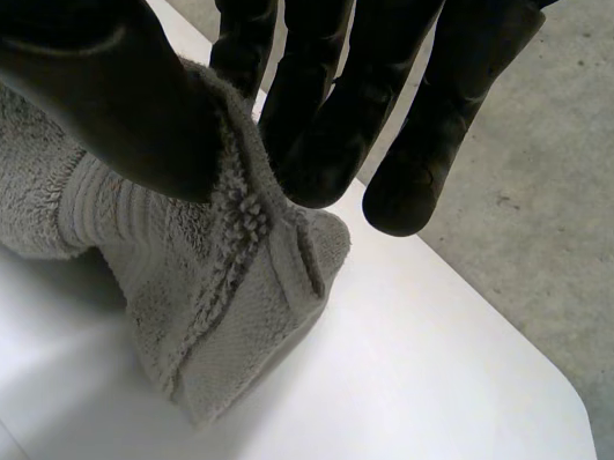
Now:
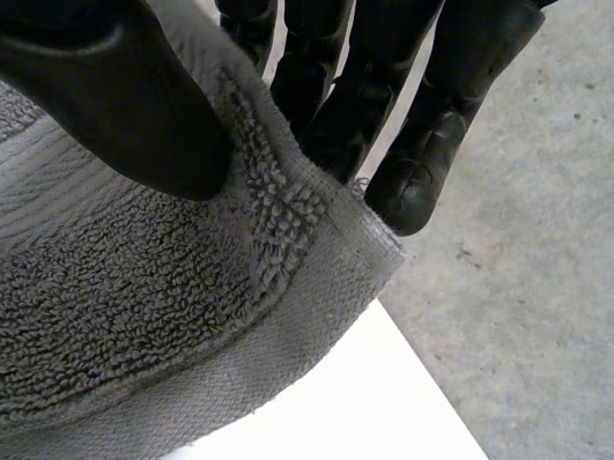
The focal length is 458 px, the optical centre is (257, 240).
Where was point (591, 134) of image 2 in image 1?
[596, 76]
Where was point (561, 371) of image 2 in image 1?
[608, 282]
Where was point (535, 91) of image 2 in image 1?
[539, 49]
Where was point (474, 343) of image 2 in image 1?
[527, 273]
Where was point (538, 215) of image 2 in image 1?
[562, 154]
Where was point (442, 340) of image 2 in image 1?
[498, 276]
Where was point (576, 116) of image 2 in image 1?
[580, 63]
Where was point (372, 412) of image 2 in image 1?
[449, 339]
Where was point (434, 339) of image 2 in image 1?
[490, 276]
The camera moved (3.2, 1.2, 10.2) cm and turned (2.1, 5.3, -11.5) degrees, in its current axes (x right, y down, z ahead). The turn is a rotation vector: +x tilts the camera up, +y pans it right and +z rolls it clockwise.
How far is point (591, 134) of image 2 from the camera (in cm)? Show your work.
Same point in image 1: (596, 76)
Lens distortion: small
Corrected for the turn = (596, 76) rotated by (-2.1, -5.3, 11.5) degrees = (554, 166)
Parallax in x = 554 - 591 = -37 px
Pixels from centre = 554 - 257 = 297 px
Depth = (focal length * move right - pixels from centre * move ahead) / parallax = (458 * 3.2 - 297 * 10.2) / (-37) = (1465.6 - 3029.4) / (-37) = -1563.8 / (-37) = 42.3 cm
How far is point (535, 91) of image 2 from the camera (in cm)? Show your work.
Same point in image 1: (539, 49)
Lens distortion: small
Corrected for the turn = (539, 49) rotated by (-2.1, -5.3, 11.5) degrees = (509, 130)
Parallax in y = 130 - 91 = 39 px
Pixels from centre = 130 - 240 = -110 px
Depth = (focal length * move down - pixels from centre * move ahead) / parallax = (458 * 1.2 - (-110) * 10.2) / 39 = (549.6 - (-1122)) / 39 = 1671.6 / 39 = 42.9 cm
